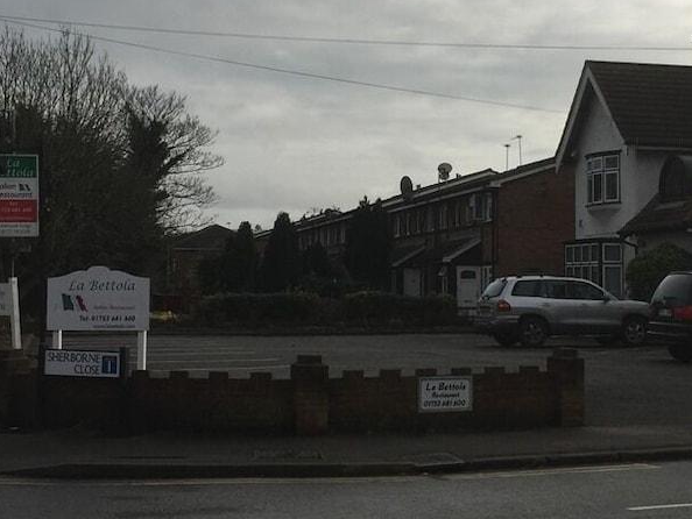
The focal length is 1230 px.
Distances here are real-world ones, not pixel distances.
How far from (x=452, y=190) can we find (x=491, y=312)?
85.8 ft

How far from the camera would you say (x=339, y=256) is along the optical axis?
75855mm

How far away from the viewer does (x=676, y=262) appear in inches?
1258

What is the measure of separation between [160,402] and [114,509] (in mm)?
4712

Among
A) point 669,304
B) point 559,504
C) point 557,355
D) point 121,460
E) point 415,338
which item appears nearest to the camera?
point 559,504

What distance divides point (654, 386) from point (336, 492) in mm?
9743

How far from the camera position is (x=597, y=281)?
3841cm

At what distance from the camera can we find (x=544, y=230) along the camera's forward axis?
4872 centimetres

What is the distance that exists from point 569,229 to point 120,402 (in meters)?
35.1

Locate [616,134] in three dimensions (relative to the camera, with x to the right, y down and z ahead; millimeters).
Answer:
(8379, -3873, 37573)

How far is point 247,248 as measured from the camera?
6116 centimetres

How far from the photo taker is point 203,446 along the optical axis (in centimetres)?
1430

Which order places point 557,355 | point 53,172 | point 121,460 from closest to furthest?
point 121,460
point 557,355
point 53,172

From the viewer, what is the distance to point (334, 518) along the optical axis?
9999 millimetres

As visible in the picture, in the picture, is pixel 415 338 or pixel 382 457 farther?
pixel 415 338

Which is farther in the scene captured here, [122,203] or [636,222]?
[122,203]

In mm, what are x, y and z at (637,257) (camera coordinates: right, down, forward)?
(7952, -41, 33150)

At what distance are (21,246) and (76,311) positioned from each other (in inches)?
1057

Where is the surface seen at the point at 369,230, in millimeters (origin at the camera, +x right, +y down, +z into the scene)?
(1162, -1382, 59606)

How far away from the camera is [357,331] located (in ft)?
124

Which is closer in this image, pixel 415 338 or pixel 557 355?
pixel 557 355

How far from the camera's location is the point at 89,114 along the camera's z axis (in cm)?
4324

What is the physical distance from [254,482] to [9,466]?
273 cm
